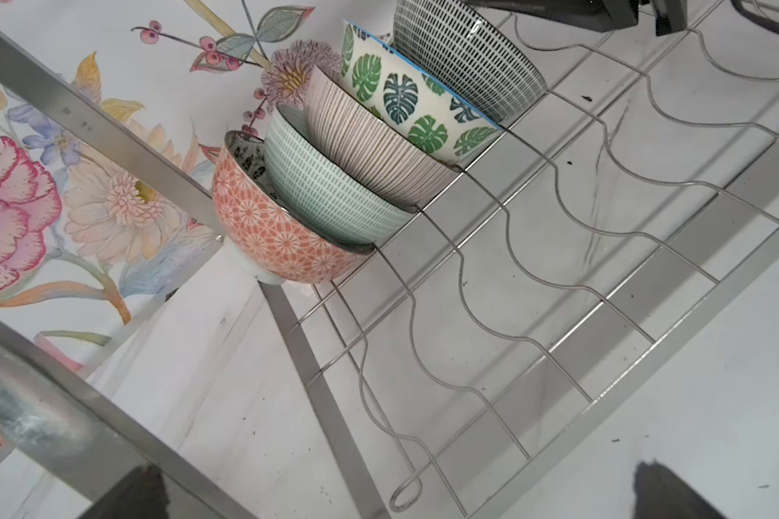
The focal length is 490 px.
Should a planner that only sees the right half of the picture be able to grasp the orange-patterned bowl near (269, 235)?
Answer:
no
Measured horizontally, which side edge of the photo is a longer distance from the orange-patterned bowl near (269, 235): right or left?
Answer:
right
